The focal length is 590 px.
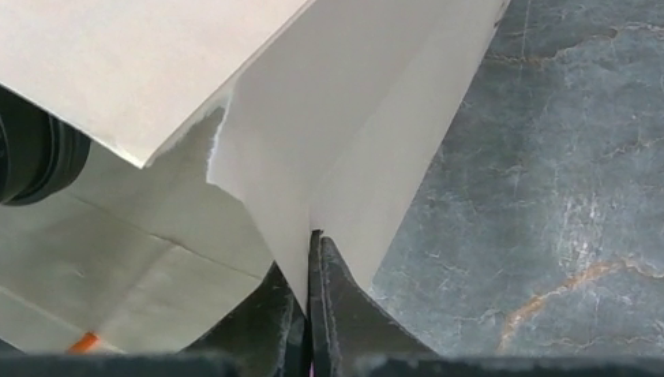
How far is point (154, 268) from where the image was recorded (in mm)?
203

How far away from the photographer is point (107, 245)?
207 mm

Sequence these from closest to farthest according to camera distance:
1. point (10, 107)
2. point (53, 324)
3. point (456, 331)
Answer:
point (10, 107) → point (53, 324) → point (456, 331)

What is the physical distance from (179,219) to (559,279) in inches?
8.27

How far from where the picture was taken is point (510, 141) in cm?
32.3

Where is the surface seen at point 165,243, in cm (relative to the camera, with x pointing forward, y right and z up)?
(20.9, -5.9, -2.0)

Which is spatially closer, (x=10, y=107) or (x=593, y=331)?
(x=10, y=107)

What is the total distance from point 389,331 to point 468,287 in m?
0.260

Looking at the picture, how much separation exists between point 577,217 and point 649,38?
9.7 cm

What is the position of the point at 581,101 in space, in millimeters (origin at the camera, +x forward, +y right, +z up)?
(311, 130, 45)

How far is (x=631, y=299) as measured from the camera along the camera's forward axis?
1.013ft

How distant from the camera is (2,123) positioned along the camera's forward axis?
14.8cm

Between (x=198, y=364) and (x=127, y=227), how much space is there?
18.9 centimetres

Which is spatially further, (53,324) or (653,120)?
(653,120)

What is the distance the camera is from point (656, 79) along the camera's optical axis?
0.982 feet

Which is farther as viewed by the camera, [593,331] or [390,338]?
[593,331]

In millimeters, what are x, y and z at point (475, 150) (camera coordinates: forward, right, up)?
(329, 79, 21)

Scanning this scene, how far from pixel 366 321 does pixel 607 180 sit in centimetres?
25.9

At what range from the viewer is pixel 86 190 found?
0.718 feet

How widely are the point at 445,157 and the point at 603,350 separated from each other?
13.1 centimetres

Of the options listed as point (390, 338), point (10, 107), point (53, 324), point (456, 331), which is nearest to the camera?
point (390, 338)

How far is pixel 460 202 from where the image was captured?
334mm

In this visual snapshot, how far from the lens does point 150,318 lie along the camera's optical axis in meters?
0.193
